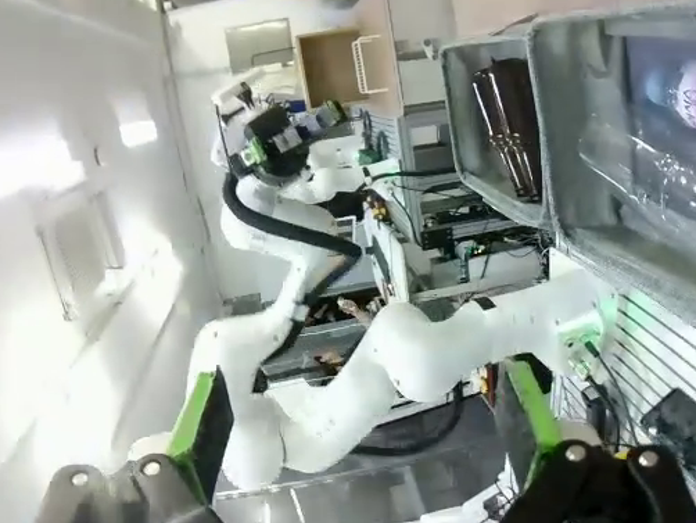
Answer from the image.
In the depth comparison of the spot at pixel (498, 258) and the spot at pixel (13, 311), the closer one is the spot at pixel (13, 311).
distance from the spot at pixel (142, 409) to the spot at pixel (13, 311) is roughly 1.4 metres
Straight-line distance, the spot at pixel (61, 57) to the spot at pixel (498, 258): 2.9 metres.
The camera sees the spot at pixel (149, 163) at a depth of 4.1 metres.
